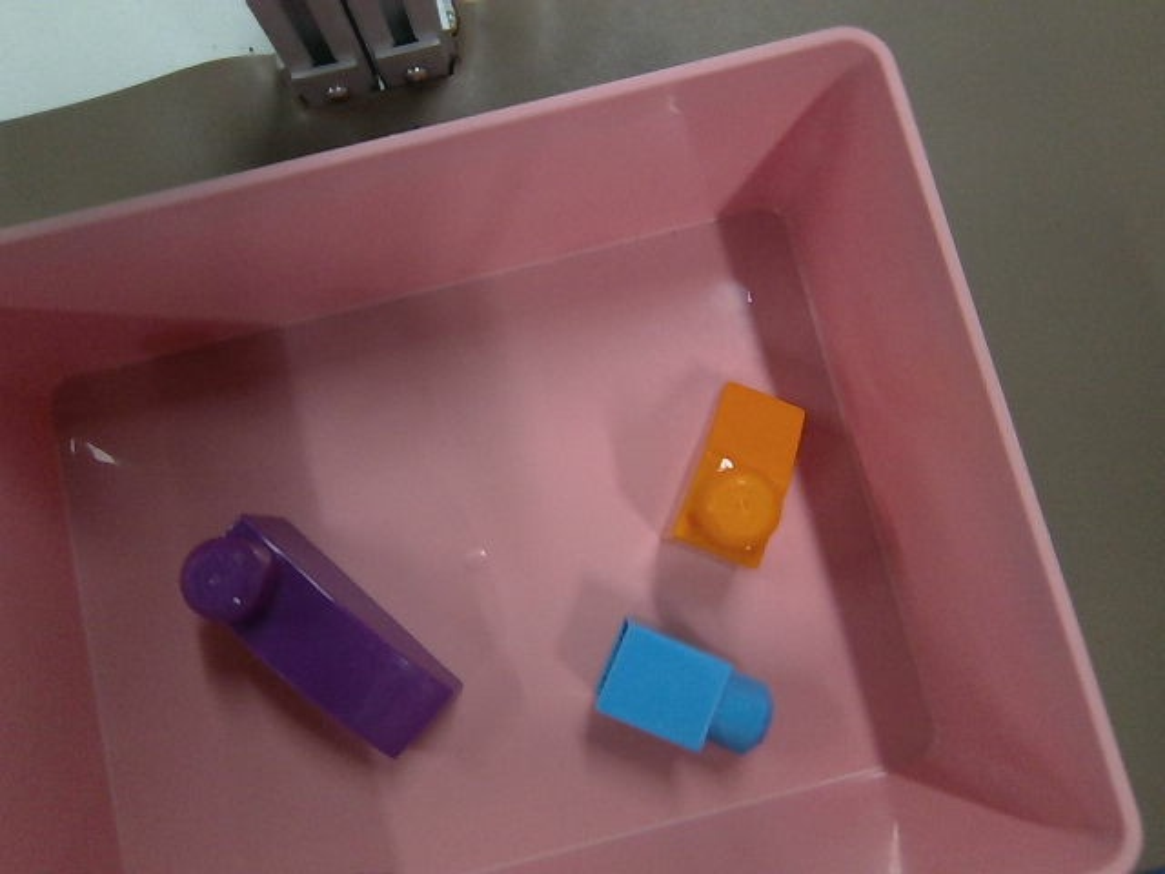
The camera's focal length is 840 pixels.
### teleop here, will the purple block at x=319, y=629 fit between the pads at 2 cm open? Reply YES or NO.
NO.

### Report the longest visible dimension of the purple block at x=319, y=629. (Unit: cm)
Somewhere around 9.7 cm.

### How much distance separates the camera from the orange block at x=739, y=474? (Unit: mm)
I'd estimate 268 mm.

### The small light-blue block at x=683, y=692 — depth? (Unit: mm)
282 mm, roughly.

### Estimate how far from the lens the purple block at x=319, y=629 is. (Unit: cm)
Maybe 28.5 cm.

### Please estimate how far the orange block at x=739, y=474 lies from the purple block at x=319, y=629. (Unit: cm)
Close to 15.0 cm.

